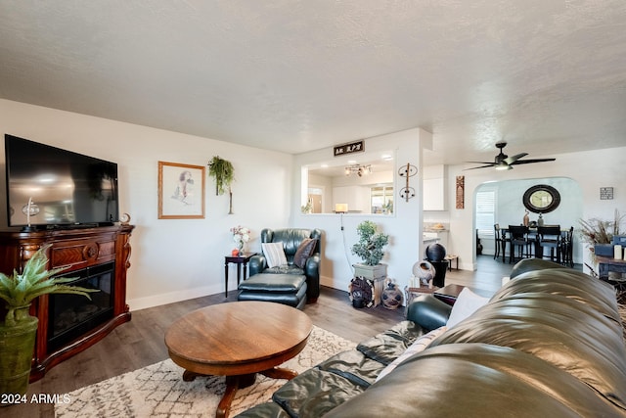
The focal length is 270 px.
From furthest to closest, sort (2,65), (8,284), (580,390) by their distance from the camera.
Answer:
(2,65), (8,284), (580,390)

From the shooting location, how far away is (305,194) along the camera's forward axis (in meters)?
5.46

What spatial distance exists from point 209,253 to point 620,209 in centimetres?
689

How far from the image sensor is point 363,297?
12.1 ft

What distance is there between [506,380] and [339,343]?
8.08 ft

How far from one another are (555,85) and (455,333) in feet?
9.54

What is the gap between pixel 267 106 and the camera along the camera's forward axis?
2.96 m

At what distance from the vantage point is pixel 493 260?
776 centimetres

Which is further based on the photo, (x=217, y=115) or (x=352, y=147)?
(x=352, y=147)

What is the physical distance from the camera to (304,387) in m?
1.24

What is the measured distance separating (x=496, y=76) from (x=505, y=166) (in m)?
2.59

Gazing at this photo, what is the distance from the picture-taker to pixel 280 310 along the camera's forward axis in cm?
235

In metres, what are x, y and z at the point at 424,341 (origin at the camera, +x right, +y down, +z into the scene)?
(0.51, 0.60, 1.23)

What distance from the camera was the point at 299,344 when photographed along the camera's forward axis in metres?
1.77

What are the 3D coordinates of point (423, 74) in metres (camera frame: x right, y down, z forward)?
(0.92, -1.12, 2.26)

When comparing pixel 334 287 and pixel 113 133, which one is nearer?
pixel 113 133

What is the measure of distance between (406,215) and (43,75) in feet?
13.5

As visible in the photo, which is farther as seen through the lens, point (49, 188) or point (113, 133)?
point (113, 133)

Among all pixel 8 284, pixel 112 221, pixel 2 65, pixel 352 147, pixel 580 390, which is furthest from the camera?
pixel 352 147

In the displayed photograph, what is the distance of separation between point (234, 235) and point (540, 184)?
335 inches

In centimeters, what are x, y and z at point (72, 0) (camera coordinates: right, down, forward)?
(-134, -116, 151)

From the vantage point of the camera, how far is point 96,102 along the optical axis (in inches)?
113

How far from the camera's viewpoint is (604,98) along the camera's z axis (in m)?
2.70
